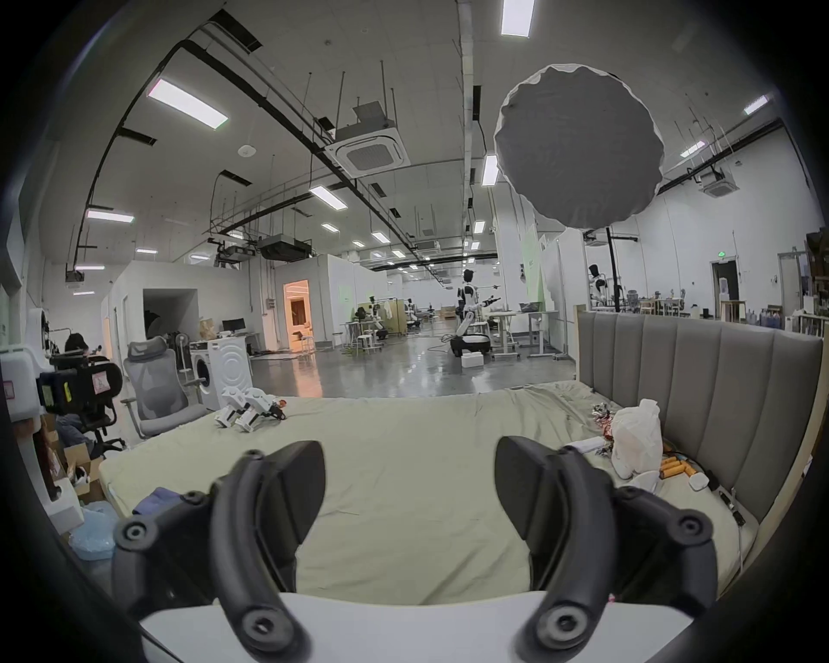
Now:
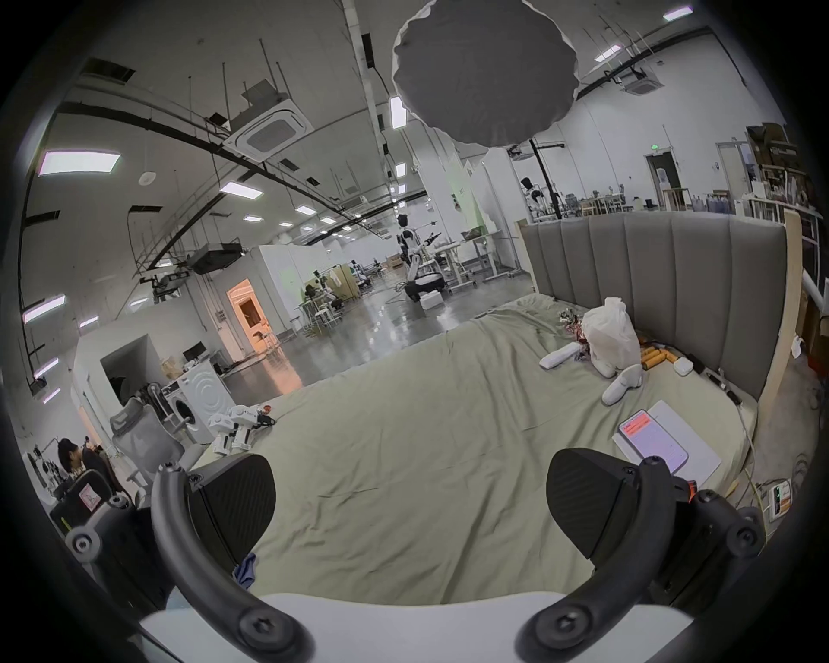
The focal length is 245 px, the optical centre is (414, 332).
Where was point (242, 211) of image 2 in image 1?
[322, 217]
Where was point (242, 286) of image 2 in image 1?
[300, 285]
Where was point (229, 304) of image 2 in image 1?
[282, 296]
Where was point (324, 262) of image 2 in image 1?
[382, 291]
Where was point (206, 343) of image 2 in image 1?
[247, 322]
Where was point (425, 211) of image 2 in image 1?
[491, 273]
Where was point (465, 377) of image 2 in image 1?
[484, 441]
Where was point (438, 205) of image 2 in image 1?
[505, 271]
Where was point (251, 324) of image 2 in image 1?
[296, 322]
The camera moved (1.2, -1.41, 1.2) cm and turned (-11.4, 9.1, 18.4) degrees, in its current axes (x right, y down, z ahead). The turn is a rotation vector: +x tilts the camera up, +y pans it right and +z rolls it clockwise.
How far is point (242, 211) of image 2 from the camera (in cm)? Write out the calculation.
Match in image 1: (322, 217)
Lens distortion: too large to triangulate
Depth ≈ 603.0 cm
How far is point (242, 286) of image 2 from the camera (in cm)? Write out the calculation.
Match in image 1: (300, 285)
Lens distortion: too large to triangulate
Depth ≈ 637.2 cm
